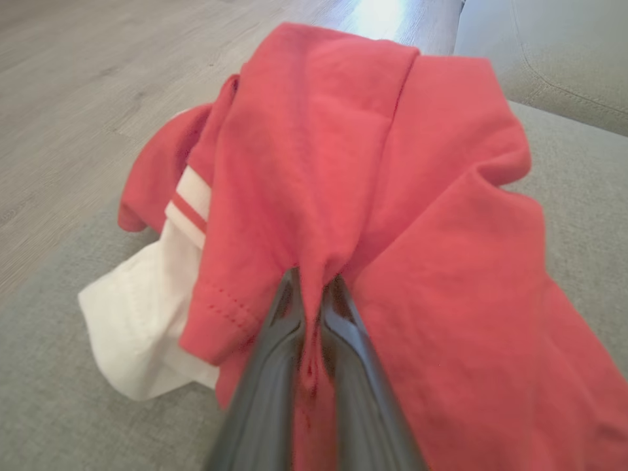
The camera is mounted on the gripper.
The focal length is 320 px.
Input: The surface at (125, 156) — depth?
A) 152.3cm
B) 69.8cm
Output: B
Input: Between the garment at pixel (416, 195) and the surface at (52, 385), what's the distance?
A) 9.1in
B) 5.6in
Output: B
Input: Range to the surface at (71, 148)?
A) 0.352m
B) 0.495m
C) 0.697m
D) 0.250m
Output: C
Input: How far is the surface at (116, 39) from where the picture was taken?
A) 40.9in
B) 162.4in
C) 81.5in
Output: A
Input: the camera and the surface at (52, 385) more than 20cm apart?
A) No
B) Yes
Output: A
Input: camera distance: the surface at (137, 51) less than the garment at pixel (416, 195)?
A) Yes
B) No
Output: B
